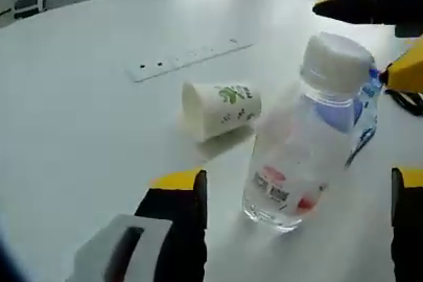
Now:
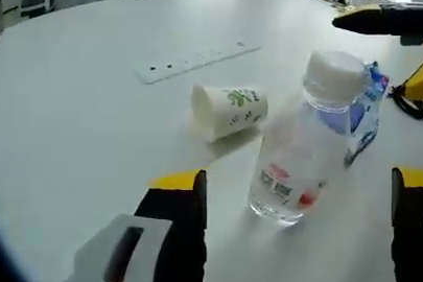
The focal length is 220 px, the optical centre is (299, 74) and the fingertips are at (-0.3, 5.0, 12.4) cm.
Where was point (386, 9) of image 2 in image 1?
out of view
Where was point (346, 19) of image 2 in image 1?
[332, 4]
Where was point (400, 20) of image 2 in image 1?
[395, 4]
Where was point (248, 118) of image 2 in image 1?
[240, 116]
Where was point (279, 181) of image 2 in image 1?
[275, 184]
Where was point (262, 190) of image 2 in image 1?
[257, 194]
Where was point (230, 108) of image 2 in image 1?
[222, 105]
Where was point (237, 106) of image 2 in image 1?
[229, 103]
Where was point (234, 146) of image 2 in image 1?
[227, 146]
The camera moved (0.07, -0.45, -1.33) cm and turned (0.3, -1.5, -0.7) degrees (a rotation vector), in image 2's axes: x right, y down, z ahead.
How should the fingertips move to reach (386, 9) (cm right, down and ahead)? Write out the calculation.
Match in image 1: out of view, so can't triangulate
Depth ≈ 18.6 cm
Right of the camera ≈ 8.1 cm
Down from the camera ≈ -5.9 cm
From the fingertips = (right, down, depth) - fingertips = (8.1, -5.9, 18.6) - (-0.3, 5.0, 12.4) = (8.4, -10.9, 6.2) cm
Is that point where the fingertips would close? no
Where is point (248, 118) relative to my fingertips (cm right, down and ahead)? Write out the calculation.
Match in image 1: (240, 116)
Lens distortion: small
Without the rotation = (240, 116) rotated by (-0.3, 1.5, 0.7) degrees = (246, 116)
Disparity in x = 246 - 248 = -2 px, too small to triangulate
Depth ≈ 25.8 cm
Right of the camera ≈ -6.2 cm
Down from the camera ≈ 5.3 cm
From the fingertips = (right, down, depth) - fingertips = (-6.2, 5.3, 25.8) - (-0.3, 5.0, 12.4) = (-5.9, 0.3, 13.4) cm
Is that point where the fingertips would close? no
